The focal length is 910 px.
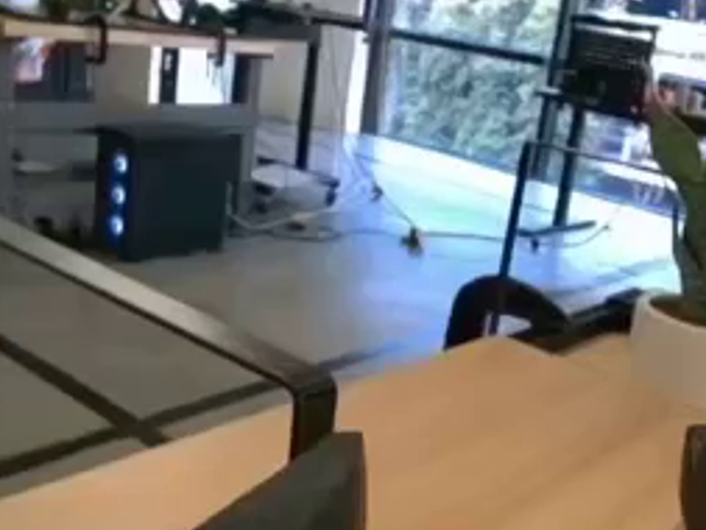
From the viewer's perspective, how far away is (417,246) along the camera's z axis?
368.0 cm

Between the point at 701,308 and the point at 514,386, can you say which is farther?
the point at 701,308

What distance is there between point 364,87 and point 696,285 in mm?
3801

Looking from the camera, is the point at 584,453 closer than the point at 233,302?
Yes

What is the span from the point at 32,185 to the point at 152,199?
44.5cm

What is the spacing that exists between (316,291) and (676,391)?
2485mm

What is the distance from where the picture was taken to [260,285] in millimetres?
3079

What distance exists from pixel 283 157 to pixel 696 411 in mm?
3796

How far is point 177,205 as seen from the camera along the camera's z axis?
332.5 cm

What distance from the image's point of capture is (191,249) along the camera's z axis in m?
3.410

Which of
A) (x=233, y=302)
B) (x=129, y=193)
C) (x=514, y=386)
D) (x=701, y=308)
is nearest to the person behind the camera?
(x=514, y=386)

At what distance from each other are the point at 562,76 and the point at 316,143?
1.228 metres

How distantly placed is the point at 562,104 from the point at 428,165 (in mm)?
813

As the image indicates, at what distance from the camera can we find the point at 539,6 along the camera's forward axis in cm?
386.0

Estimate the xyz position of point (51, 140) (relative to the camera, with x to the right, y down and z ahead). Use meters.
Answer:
(-1.065, -0.438, 3.367)

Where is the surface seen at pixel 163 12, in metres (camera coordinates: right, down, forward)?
(-0.625, -0.842, 3.146)

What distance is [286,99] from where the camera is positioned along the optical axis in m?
4.195

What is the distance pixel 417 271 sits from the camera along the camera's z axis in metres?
3.414

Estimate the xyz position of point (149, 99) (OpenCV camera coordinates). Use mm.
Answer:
(-772, -634, 3604)

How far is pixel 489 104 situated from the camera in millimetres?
4044

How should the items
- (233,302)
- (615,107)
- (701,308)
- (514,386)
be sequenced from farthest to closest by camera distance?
1. (615,107)
2. (233,302)
3. (701,308)
4. (514,386)

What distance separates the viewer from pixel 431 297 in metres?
3.140

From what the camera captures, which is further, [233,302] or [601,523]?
[233,302]
